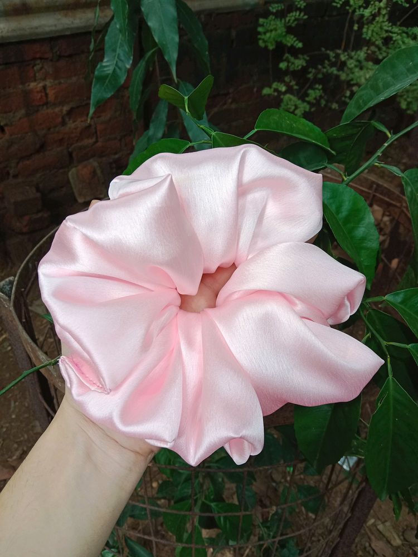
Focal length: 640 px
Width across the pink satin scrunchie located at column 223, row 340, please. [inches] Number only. 6.9
